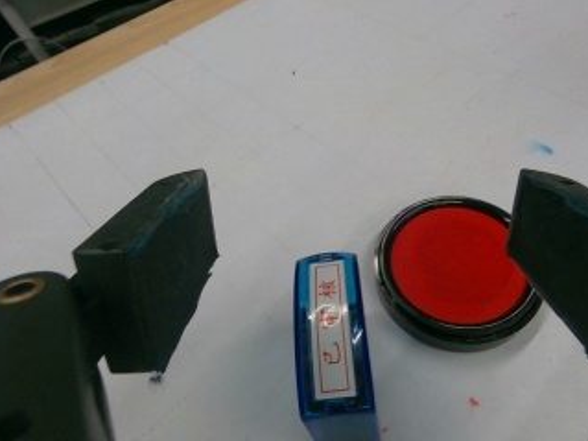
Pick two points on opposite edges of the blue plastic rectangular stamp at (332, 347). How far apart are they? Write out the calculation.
Physical span ≈ 1.8 cm
Opposite edges: (296, 352), (365, 344)
Span in pixels = sqrt((365 - 296)^2 + (352 - 344)^2) = 69 px
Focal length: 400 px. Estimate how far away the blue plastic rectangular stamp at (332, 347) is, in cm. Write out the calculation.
Depth = focal length * physical span / span in pixels = 400 * 1.8 / 69 = 10.4 cm
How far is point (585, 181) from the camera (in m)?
0.199
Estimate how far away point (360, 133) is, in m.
0.231
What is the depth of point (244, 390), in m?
0.154
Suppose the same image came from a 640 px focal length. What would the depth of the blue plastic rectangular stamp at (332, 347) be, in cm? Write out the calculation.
Depth = focal length * physical span / span in pixels = 640 * 1.8 / 69 = 16.7 cm
